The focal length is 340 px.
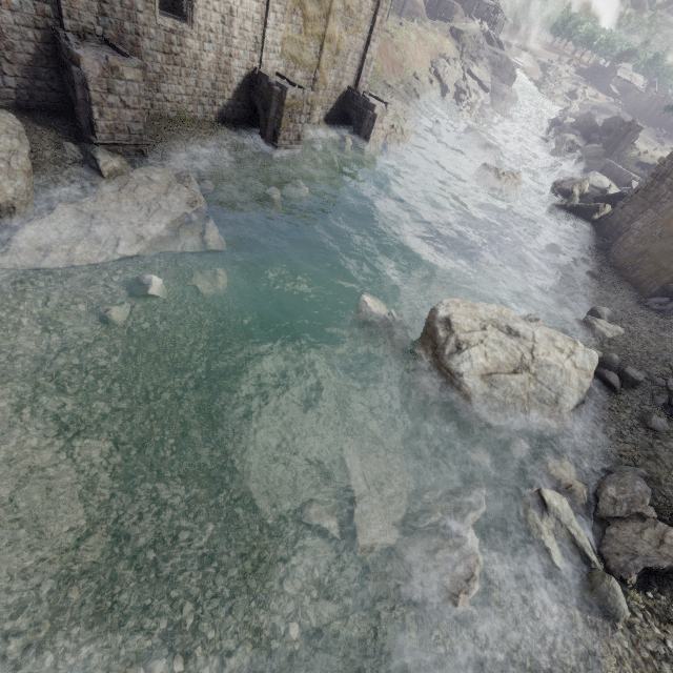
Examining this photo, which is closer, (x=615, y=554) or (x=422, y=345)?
(x=615, y=554)

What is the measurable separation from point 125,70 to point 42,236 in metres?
7.58

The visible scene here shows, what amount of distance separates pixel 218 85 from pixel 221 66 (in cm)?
91

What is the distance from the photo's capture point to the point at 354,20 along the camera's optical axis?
2298cm

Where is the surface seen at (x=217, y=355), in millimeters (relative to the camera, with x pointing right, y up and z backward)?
(-4151, -677, -11703)

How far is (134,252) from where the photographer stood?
1254 cm

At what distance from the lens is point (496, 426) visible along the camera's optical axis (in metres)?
12.1

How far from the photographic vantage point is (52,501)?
7.75m

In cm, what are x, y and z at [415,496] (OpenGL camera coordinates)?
(236, -477, -1001)

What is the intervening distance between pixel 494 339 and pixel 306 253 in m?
9.75

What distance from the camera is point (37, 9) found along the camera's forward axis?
500 inches

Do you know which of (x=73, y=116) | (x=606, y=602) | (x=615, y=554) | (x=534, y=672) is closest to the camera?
(x=534, y=672)

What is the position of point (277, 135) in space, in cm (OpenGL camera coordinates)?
(-361, 1225, -2047)

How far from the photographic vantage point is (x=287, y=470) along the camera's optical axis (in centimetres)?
988

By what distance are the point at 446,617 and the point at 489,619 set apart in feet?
3.35

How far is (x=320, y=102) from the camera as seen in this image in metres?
24.8

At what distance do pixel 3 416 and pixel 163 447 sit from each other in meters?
3.83

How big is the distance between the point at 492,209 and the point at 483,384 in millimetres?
22248

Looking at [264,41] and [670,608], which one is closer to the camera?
[670,608]

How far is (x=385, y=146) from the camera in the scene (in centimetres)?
2886

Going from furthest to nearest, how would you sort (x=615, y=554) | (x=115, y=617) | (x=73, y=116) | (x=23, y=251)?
(x=73, y=116)
(x=23, y=251)
(x=615, y=554)
(x=115, y=617)

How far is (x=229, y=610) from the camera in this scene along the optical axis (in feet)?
24.2
